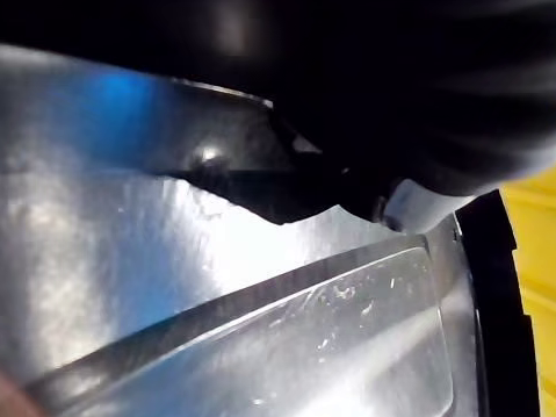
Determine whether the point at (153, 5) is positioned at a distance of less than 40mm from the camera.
No.
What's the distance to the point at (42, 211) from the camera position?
About 6.7cm.
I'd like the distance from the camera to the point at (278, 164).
About 9.3cm.
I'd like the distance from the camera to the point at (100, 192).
About 7.4cm.
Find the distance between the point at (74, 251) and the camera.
About 6.9cm.
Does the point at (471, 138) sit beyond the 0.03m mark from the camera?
Yes.
